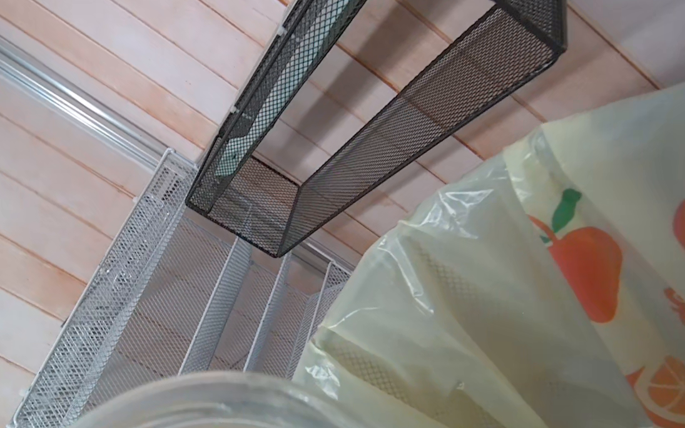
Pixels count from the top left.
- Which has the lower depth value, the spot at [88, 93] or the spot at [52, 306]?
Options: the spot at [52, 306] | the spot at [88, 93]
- the spot at [52, 306]
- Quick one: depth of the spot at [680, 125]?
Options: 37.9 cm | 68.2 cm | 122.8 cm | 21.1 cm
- 21.1 cm
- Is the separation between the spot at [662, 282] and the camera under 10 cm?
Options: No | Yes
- No
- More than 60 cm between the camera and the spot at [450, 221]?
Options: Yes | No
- No
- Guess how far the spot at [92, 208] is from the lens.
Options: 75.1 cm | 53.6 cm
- 53.6 cm
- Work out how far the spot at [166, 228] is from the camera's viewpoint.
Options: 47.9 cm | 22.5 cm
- 47.9 cm
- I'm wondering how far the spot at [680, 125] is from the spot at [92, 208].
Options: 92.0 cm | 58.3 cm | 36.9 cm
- 58.3 cm
